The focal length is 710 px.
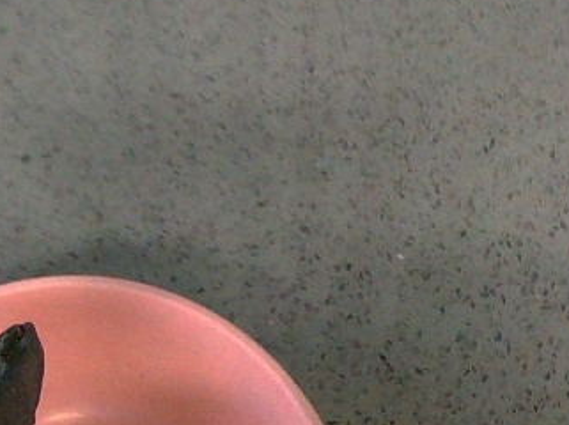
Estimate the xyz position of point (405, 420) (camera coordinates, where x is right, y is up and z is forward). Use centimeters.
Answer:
(3.5, -6.1, 21.2)

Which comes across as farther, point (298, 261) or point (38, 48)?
point (38, 48)

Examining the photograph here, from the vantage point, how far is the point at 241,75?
0.905 ft

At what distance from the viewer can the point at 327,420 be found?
213 millimetres

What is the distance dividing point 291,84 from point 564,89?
0.10 m

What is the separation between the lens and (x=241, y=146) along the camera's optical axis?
260mm

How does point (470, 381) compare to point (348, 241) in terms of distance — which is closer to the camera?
point (470, 381)

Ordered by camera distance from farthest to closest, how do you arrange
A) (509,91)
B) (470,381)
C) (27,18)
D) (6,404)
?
(27,18) → (509,91) → (470,381) → (6,404)

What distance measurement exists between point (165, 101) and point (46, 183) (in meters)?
0.06

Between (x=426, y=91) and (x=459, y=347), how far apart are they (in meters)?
0.10

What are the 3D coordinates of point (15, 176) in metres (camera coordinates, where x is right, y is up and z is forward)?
(-0.099, 0.013, 0.255)

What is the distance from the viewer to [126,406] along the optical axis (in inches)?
8.19

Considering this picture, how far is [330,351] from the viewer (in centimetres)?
22.3

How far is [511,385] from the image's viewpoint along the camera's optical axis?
0.713ft

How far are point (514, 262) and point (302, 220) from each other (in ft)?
0.23

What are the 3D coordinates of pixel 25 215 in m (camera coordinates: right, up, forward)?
(-0.092, -0.001, 0.247)

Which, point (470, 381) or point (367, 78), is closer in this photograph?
point (470, 381)

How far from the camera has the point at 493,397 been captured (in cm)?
21.6

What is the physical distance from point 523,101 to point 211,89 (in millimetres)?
118

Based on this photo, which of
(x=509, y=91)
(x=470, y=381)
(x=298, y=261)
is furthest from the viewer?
(x=509, y=91)

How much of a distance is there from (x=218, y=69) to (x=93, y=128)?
0.178ft

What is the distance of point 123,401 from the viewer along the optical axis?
20.7 centimetres

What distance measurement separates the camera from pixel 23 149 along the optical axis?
261mm
